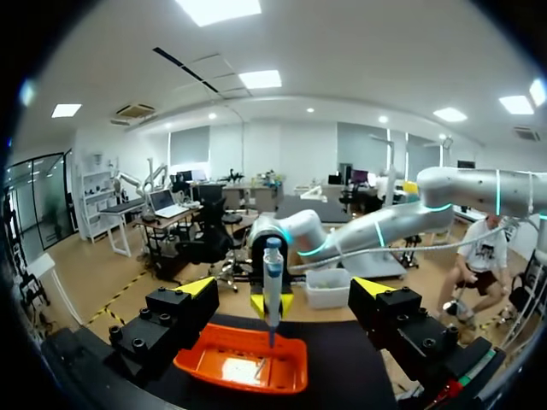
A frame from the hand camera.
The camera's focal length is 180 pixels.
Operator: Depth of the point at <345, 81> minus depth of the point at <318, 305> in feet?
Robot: ~2.3 feet
